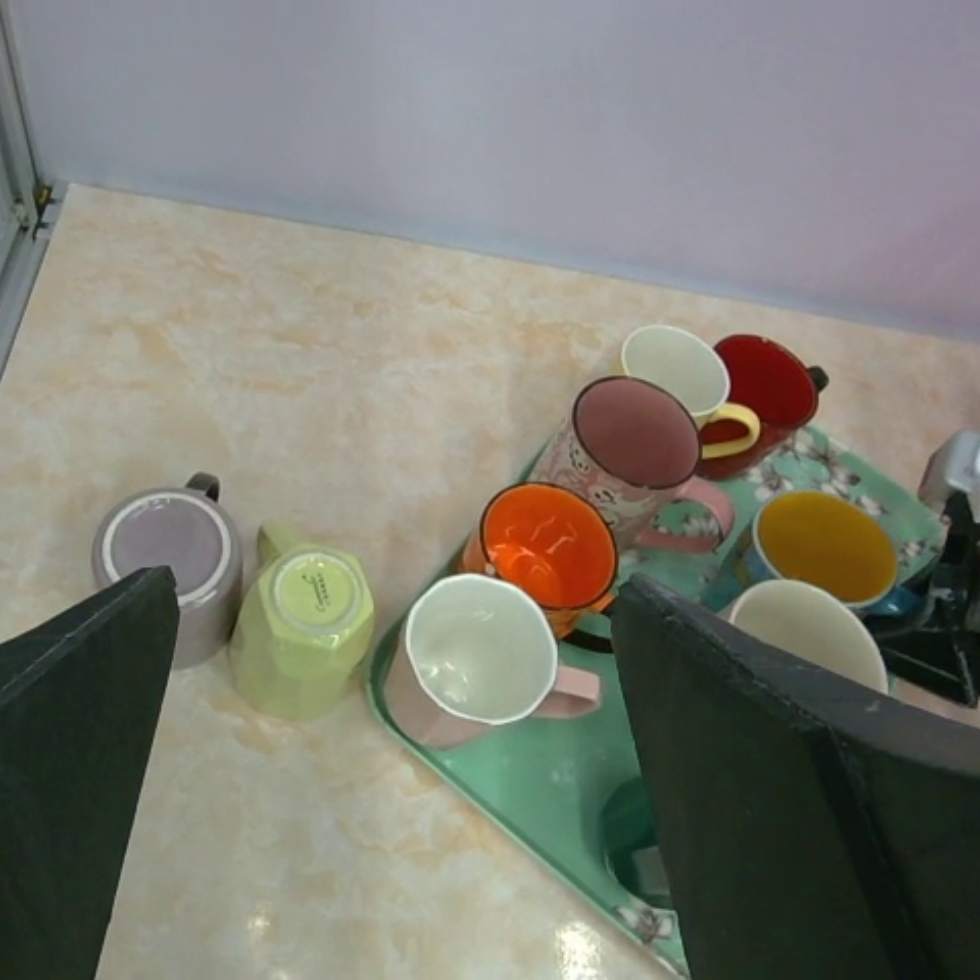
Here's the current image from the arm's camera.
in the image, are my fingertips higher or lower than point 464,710 Higher.
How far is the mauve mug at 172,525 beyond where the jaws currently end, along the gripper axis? 19.5 cm.
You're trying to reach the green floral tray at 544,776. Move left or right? Right.
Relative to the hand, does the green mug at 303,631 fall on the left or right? Left.
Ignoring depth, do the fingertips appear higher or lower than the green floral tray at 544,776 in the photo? Higher.
